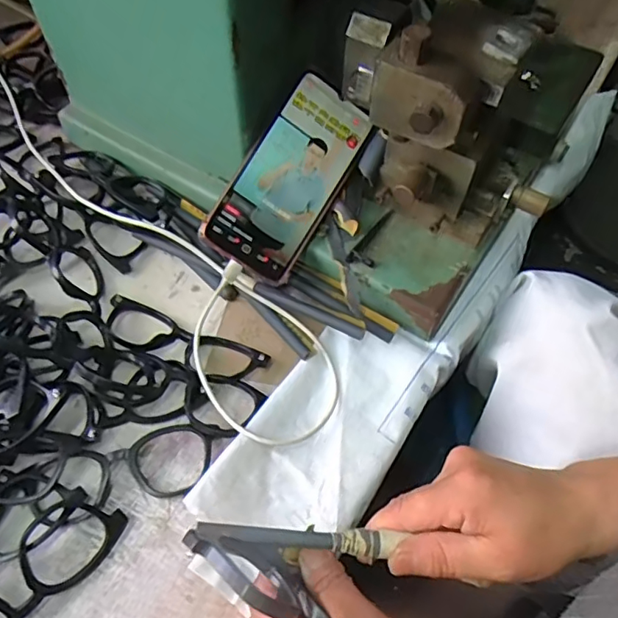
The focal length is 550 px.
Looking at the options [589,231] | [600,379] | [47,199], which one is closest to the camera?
[600,379]

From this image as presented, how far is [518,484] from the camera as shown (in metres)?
0.29

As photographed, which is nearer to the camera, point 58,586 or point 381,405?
point 58,586

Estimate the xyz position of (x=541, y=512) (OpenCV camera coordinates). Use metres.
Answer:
(0.117, 0.102, 0.279)

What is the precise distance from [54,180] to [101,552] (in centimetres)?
32.6

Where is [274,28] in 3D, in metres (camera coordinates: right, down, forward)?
(-0.024, -0.201, 0.395)

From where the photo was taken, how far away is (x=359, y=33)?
0.39 meters

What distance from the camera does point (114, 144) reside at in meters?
0.53

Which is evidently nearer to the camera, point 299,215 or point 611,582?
point 611,582

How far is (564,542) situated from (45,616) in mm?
307

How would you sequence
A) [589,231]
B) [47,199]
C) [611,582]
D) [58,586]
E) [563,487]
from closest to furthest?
[611,582], [563,487], [58,586], [47,199], [589,231]

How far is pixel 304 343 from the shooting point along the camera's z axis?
0.44 m

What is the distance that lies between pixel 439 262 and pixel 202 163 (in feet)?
0.73

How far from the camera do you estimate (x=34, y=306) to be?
45.3cm

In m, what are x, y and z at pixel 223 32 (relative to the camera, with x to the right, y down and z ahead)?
(-0.057, -0.183, 0.364)

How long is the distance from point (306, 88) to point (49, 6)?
219 mm

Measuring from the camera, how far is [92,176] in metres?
0.51

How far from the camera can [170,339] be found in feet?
1.45

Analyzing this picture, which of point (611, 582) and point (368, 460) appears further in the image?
point (368, 460)

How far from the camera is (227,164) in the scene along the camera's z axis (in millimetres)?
466

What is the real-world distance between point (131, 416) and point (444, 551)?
9.51 inches

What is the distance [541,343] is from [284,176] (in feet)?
0.79

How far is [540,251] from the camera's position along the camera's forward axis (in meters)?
1.53
